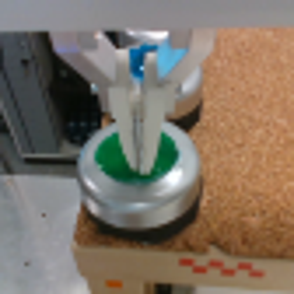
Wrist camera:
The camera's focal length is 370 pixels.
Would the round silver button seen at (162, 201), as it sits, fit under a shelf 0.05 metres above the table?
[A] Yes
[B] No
A
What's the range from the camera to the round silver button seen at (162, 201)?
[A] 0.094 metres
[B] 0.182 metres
B
